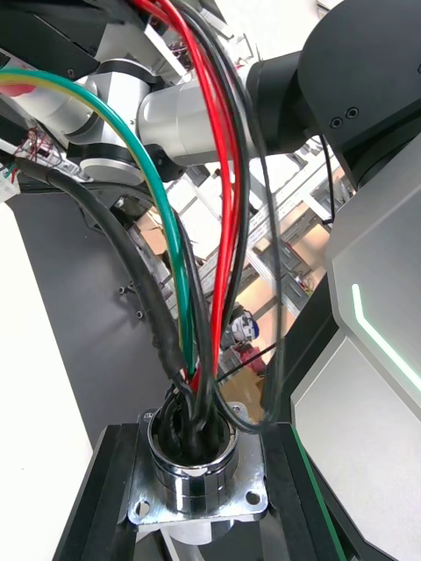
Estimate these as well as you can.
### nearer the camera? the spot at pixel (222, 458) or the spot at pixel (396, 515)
spot at pixel (222, 458)

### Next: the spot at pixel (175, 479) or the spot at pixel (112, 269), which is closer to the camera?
spot at pixel (175, 479)

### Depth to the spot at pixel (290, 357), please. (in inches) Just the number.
10.6

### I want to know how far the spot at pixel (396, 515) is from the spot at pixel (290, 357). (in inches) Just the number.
4.5

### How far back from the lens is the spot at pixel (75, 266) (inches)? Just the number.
95.1

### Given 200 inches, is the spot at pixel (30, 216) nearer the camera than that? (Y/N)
Y

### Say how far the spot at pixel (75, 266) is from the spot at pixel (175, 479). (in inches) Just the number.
98.6

